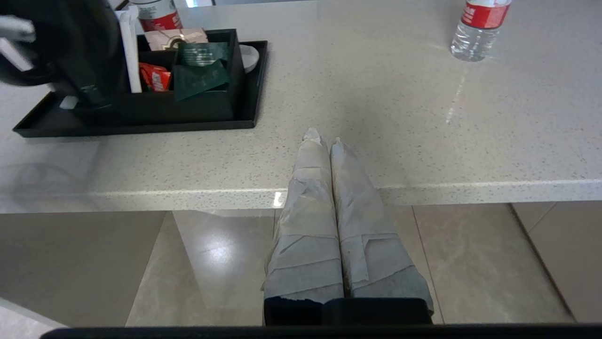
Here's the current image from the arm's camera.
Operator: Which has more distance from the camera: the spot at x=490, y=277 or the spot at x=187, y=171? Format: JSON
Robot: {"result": "spot at x=490, y=277"}
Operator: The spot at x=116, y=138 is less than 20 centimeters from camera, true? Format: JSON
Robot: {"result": false}
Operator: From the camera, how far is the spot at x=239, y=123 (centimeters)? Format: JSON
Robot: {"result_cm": 38.2}
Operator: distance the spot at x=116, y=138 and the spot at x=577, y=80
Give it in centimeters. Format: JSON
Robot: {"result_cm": 64.2}
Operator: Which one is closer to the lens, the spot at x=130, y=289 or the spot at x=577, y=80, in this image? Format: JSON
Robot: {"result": "spot at x=577, y=80"}
